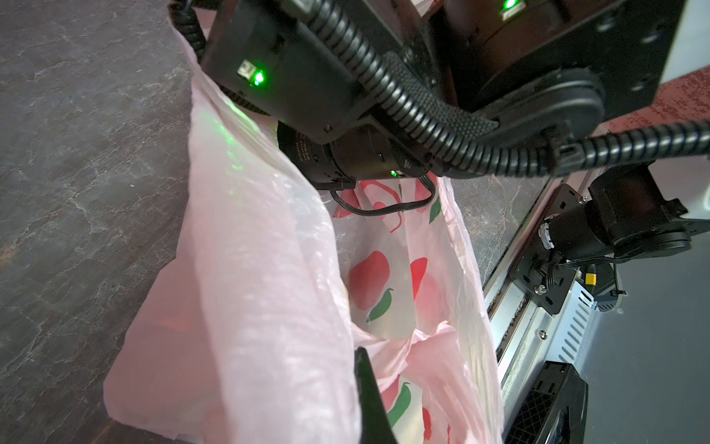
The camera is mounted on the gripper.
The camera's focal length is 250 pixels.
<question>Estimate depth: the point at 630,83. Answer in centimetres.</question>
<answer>7.5</answer>
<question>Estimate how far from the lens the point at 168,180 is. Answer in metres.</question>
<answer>0.280</answer>
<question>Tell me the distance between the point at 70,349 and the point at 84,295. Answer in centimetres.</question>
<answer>4.2</answer>
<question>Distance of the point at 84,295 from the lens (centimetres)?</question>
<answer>22.7</answer>
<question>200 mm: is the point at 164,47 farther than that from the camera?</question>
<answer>yes</answer>
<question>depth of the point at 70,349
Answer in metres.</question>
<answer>0.211</answer>
